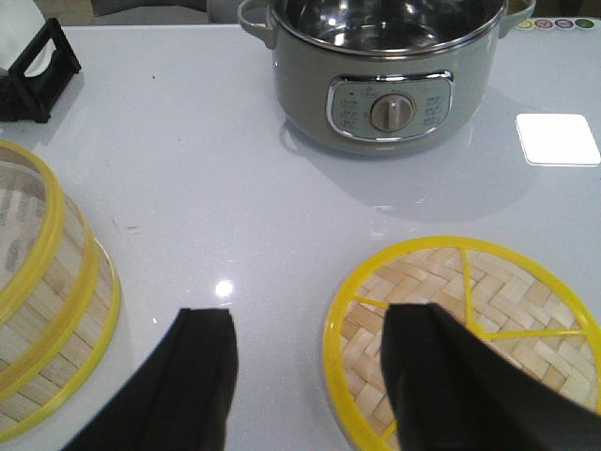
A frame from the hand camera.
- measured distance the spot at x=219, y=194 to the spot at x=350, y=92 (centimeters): 18.0
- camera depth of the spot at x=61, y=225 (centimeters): 34.7
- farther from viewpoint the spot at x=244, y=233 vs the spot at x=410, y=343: spot at x=244, y=233
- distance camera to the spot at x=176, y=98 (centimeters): 62.1
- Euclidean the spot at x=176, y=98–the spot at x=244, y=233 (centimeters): 25.4
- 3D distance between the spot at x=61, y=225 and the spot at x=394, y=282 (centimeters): 26.9
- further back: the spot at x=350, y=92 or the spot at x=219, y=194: spot at x=219, y=194
